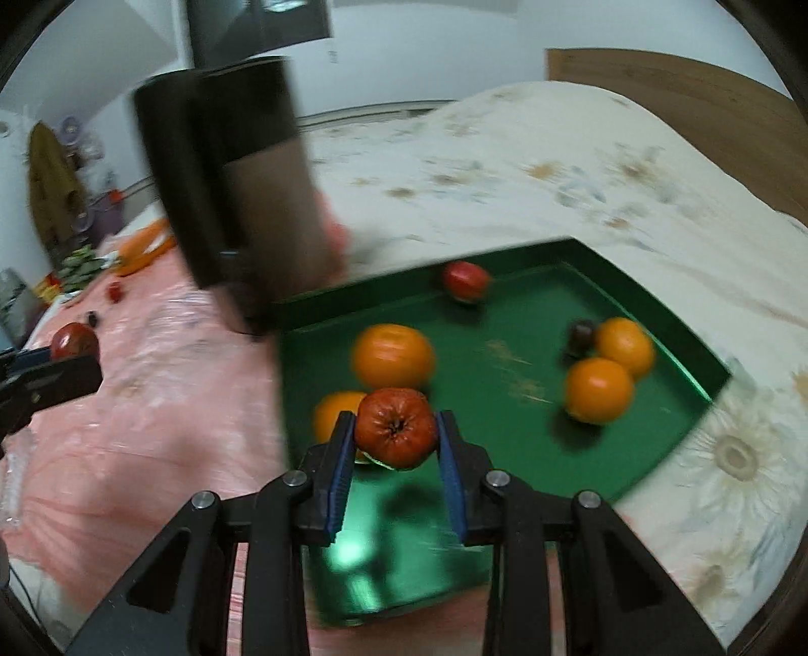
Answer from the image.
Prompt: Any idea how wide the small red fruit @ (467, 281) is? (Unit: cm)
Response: 3.8 cm

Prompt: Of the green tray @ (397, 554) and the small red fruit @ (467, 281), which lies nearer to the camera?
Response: The green tray

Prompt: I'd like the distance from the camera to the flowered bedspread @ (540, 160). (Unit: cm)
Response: 48.3 cm

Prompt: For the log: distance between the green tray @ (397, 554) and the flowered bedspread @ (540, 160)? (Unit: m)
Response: 0.639 m

